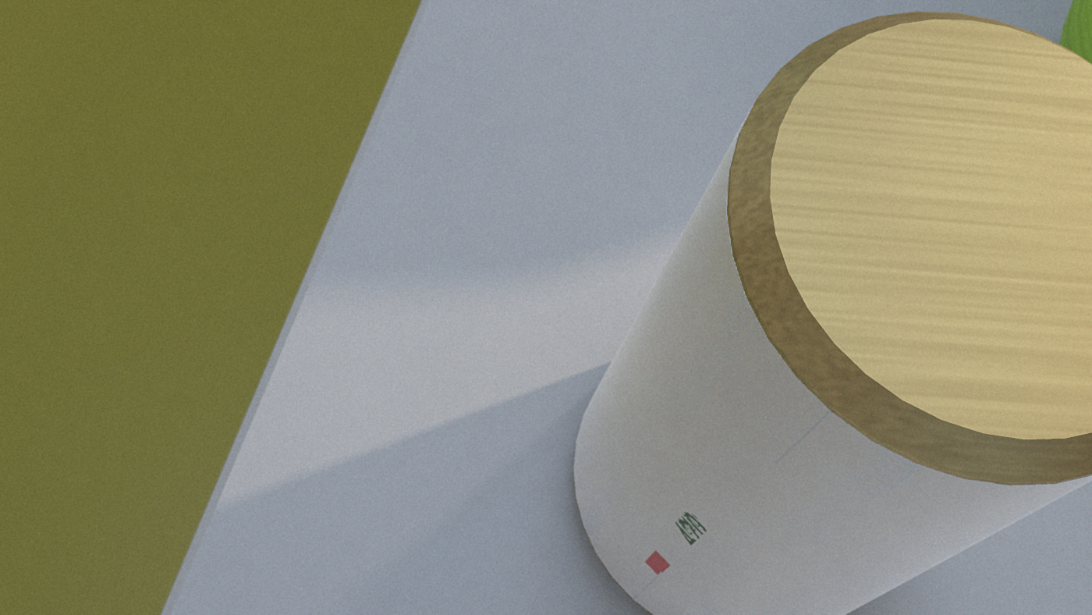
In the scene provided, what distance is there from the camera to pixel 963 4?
34.2 cm

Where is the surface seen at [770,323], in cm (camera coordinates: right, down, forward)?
(2.7, 0.2, 16.6)

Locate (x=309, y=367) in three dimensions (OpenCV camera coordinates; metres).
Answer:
(-0.048, 0.012, 0.280)

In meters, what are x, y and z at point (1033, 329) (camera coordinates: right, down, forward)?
(0.059, 0.003, 0.167)

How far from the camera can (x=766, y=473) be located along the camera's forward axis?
0.617 feet

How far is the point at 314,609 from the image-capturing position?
26.1 cm

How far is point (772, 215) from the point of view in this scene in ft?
0.551

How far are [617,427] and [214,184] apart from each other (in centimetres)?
86.4

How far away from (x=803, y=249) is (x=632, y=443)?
70mm

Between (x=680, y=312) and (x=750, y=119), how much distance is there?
0.031 metres

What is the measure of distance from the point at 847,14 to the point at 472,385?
13.3 cm

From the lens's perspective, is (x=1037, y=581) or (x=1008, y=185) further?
(x=1037, y=581)

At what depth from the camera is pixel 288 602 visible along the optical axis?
26.1 cm

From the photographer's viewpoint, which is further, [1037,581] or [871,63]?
[1037,581]

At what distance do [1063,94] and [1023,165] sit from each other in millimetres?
13

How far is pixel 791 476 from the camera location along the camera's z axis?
18.4 cm

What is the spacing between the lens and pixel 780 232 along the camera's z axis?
0.167 m

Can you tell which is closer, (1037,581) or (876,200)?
(876,200)

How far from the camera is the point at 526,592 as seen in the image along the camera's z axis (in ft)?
0.882

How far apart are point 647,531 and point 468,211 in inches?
3.61

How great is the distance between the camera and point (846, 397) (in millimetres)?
163
